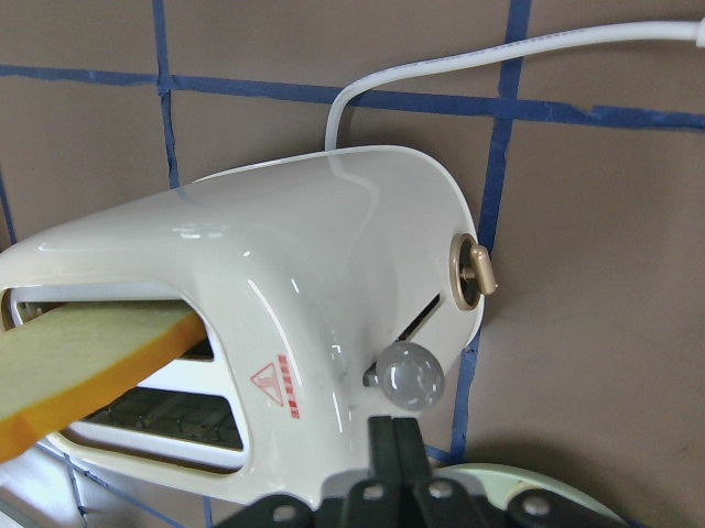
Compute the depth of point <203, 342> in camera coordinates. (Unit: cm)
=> 21.0 cm from the camera.
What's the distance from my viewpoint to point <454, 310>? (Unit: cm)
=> Roughly 24.6 cm.
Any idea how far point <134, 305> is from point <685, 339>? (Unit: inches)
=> Close to 10.7 in.
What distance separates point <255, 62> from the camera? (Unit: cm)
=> Roughly 32.5 cm from the viewpoint.
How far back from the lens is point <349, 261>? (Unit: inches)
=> Estimated at 7.4 in.
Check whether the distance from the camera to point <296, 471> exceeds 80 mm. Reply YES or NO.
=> YES.
